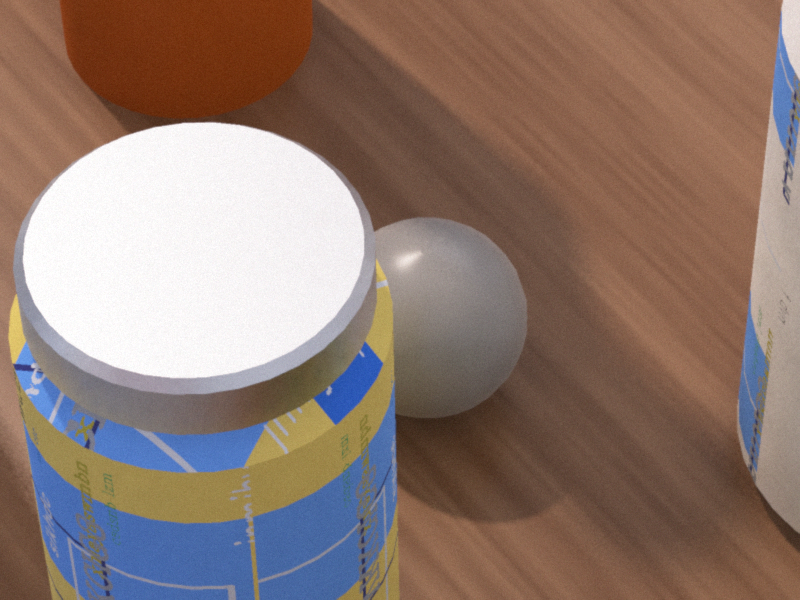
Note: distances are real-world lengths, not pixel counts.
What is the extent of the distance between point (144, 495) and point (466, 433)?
140mm

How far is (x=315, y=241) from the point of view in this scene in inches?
21.32

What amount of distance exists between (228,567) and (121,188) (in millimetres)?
70

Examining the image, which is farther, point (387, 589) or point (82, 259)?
point (387, 589)

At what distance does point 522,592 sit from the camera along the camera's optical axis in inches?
25.21

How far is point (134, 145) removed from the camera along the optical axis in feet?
1.828

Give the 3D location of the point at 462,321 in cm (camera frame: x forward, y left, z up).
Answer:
(64.1, -1.3, -0.4)

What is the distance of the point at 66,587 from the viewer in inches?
22.99

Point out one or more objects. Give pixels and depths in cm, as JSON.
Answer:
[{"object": "ball", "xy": [449, 315], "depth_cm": 64.0}]

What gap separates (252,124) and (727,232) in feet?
0.376

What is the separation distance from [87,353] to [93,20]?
204 mm

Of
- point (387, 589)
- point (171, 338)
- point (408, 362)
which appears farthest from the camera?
point (408, 362)

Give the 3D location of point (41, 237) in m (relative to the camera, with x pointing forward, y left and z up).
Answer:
(0.543, 0.063, 0.011)

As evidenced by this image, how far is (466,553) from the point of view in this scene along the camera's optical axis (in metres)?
0.647

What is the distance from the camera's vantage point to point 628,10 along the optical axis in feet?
2.466

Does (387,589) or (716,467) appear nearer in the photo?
(387,589)

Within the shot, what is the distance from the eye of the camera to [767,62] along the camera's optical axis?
73.9cm

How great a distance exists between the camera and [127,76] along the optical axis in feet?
2.372
